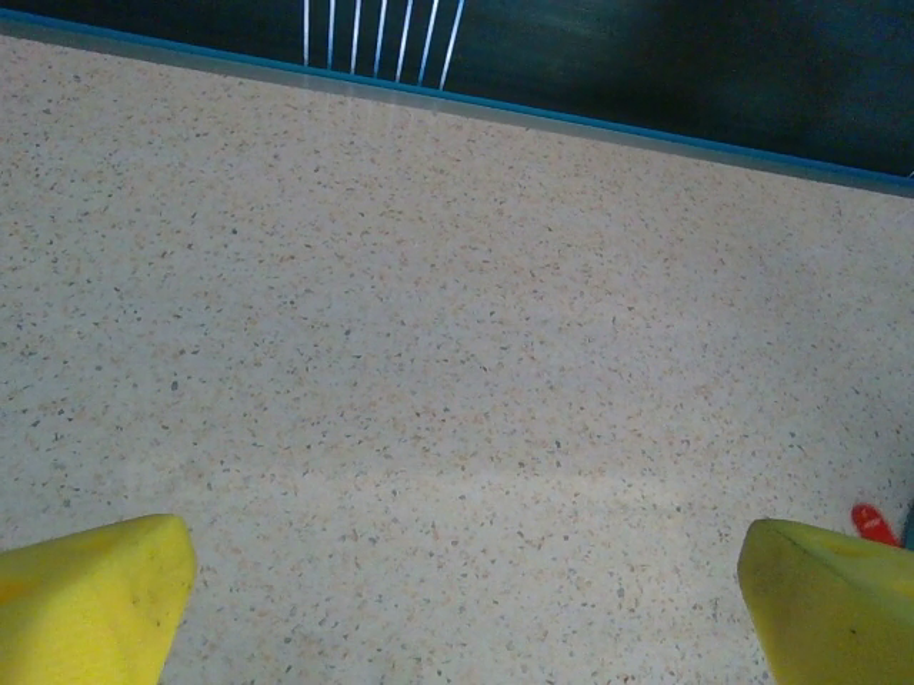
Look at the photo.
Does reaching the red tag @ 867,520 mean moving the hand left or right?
right

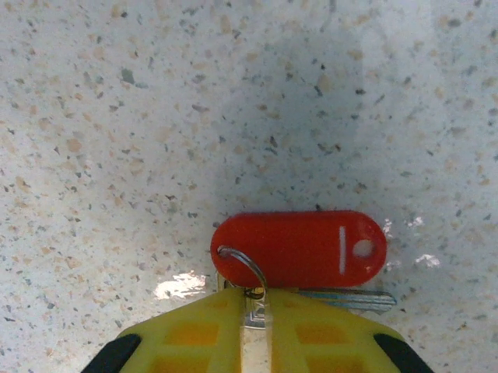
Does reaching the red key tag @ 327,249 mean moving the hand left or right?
right

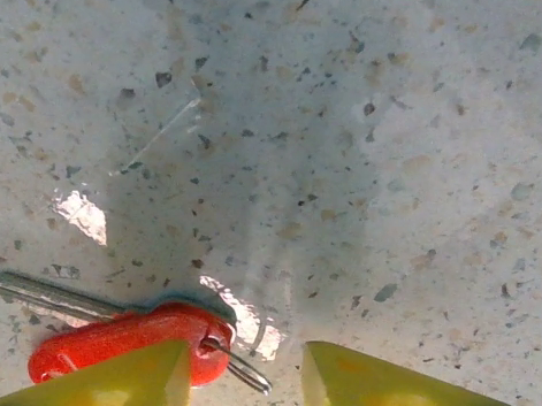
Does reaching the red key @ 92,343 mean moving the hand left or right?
left

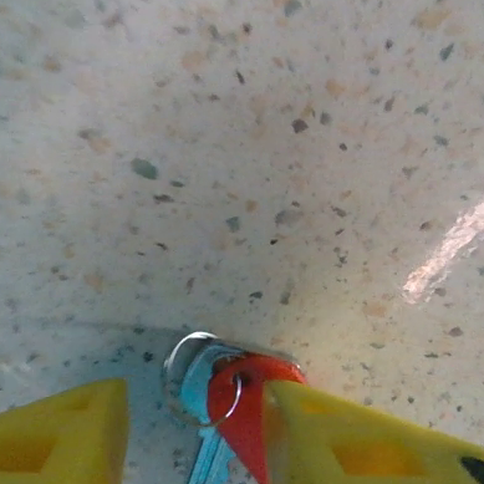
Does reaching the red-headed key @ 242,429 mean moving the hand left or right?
right

